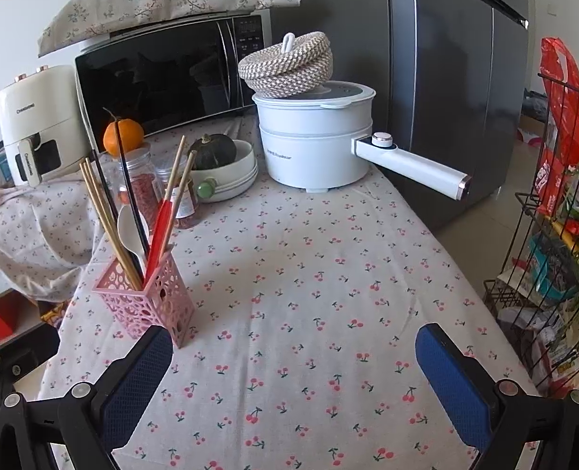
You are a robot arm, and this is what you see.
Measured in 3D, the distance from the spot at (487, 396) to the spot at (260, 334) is 28.2cm.
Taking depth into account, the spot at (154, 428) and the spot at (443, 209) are 90.8cm apart.
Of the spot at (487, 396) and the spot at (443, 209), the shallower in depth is the spot at (487, 396).
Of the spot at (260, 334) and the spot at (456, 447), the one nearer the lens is the spot at (456, 447).
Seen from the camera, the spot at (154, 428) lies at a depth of 22.4cm.
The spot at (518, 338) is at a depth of 34.0cm.
